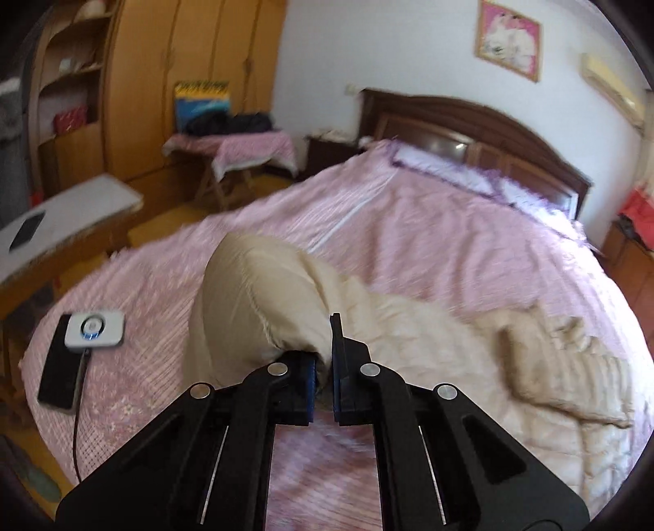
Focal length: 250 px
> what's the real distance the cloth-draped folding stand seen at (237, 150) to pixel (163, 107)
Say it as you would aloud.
Two feet.
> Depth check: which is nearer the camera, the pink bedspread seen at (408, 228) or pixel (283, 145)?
The pink bedspread seen at (408, 228).
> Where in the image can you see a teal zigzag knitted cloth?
No teal zigzag knitted cloth in view.
